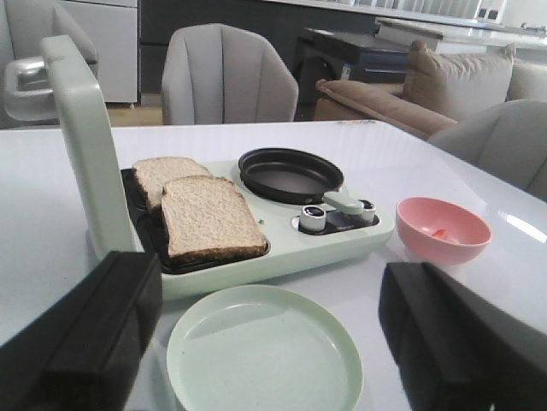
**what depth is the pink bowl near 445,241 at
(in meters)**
0.554 m

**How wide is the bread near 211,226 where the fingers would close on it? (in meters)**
0.103 m

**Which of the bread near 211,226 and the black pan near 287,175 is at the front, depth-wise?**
the bread

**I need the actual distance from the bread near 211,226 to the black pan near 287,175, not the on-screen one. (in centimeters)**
23.1 cm

